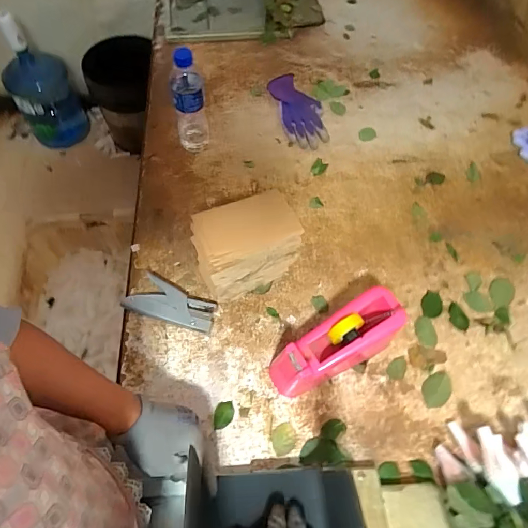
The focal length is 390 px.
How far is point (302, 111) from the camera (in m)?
0.86
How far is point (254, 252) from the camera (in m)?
0.58
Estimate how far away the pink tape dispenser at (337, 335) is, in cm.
58.1
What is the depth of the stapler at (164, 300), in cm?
65.2
